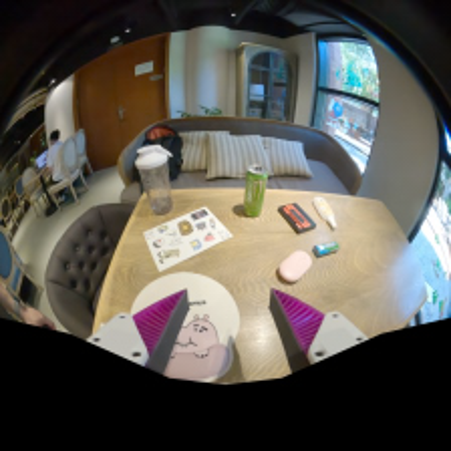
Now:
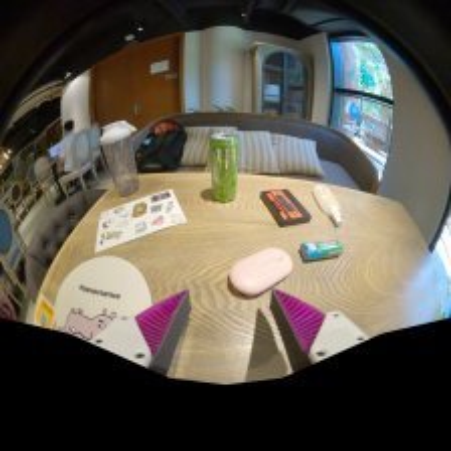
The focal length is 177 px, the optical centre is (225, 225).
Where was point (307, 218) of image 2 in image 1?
[313, 226]
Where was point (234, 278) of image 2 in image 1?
[282, 273]
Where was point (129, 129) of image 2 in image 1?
[167, 155]
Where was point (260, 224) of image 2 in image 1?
[284, 233]
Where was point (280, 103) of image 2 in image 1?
[265, 102]
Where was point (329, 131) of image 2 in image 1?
[315, 133]
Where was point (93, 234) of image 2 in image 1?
[147, 254]
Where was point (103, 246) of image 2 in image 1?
[165, 265]
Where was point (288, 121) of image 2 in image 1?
[278, 125]
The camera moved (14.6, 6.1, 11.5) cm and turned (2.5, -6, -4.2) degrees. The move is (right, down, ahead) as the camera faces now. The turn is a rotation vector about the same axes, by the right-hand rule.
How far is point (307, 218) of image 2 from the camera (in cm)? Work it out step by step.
Same point in image 1: (313, 226)
Lens distortion: too large to triangulate
Depth ≈ 35.0 cm
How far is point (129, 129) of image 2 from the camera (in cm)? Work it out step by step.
Same point in image 1: (167, 155)
Lens distortion: too large to triangulate
Depth ≈ 35.0 cm
